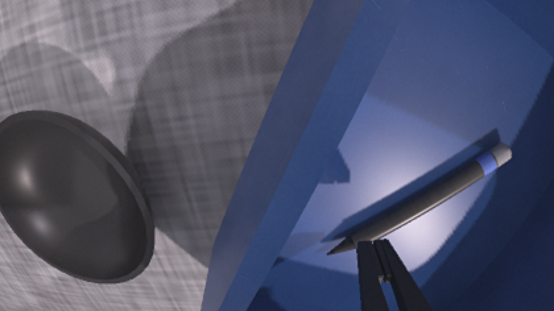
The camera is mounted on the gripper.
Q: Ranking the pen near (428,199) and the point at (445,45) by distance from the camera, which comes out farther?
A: the pen near (428,199)
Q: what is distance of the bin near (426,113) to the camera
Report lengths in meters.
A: 0.110 m
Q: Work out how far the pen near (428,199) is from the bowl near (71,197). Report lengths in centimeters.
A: 15.4 cm
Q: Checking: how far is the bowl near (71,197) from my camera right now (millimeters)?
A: 126 mm
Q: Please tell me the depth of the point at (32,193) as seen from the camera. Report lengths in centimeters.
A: 12.0 cm
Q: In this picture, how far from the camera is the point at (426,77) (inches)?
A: 4.1 in
